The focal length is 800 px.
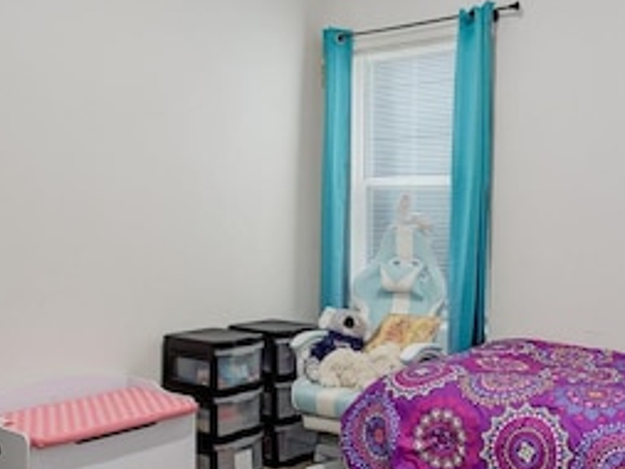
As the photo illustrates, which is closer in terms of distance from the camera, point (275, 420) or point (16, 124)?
point (16, 124)

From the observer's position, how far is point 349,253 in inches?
178

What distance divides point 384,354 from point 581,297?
38.5 inches

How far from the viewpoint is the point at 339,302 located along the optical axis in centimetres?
449

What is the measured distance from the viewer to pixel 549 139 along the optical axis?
12.7 ft

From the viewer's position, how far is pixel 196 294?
401cm

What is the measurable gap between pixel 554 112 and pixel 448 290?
3.36 feet

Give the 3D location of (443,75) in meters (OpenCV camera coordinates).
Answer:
(0.71, -0.85, 4.29)

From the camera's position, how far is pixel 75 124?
3467 mm

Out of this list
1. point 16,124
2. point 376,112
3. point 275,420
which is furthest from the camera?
point 376,112

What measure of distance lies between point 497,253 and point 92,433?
7.08ft

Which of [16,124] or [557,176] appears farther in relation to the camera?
[557,176]

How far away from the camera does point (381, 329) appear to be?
12.9 feet

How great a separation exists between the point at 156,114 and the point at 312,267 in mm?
1367

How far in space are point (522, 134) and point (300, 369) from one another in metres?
1.59

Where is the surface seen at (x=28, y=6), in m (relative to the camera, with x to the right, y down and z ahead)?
(-1.14, -0.92, 3.30)

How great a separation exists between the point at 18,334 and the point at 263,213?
151cm

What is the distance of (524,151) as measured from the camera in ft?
12.9

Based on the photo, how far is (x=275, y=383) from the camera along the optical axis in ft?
12.6

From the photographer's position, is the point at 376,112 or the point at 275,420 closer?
the point at 275,420

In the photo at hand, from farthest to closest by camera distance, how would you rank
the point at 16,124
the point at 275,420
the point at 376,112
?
the point at 376,112
the point at 275,420
the point at 16,124

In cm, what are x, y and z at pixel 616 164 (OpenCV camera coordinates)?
(141, -32, 367)

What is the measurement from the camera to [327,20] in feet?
15.4
